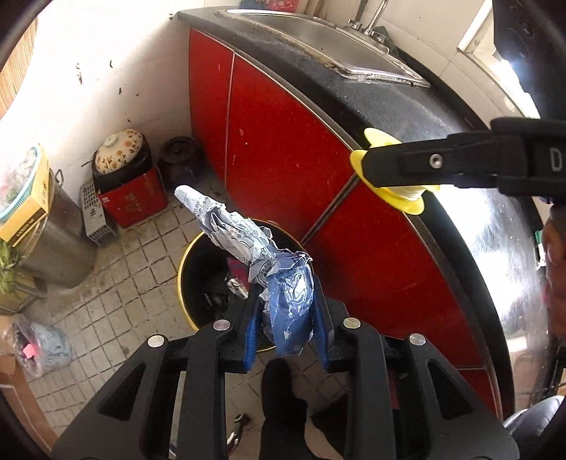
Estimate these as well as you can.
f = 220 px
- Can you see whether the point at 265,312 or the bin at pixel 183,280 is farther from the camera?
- the bin at pixel 183,280
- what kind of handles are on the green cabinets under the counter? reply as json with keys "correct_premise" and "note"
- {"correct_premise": false, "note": "the cabinets under the counter are red, not green"}
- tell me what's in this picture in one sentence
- a dark gripper in a kitchen has a crumpled shiny wrapper above an open bin on a tiled floor, next to glossy cabinets and a dark countertop.
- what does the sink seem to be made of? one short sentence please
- it looks like it's made of stainless steel.
